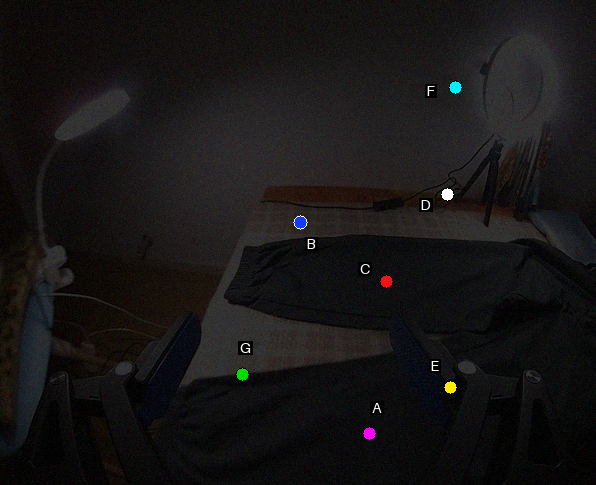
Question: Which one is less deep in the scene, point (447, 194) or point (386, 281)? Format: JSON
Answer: {"value": "point (386, 281)"}

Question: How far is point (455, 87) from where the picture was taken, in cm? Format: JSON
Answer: {"value_cm": 42.3}

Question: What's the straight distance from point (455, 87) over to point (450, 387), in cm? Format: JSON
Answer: {"value_cm": 60.3}

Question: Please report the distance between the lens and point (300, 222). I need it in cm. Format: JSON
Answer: {"value_cm": 51.6}

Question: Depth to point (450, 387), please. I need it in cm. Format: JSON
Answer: {"value_cm": 6.2}

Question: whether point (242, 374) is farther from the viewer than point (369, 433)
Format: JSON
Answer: {"value": true}

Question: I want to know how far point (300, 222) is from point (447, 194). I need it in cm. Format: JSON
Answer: {"value_cm": 38.7}

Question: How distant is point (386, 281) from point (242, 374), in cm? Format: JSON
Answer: {"value_cm": 23.8}

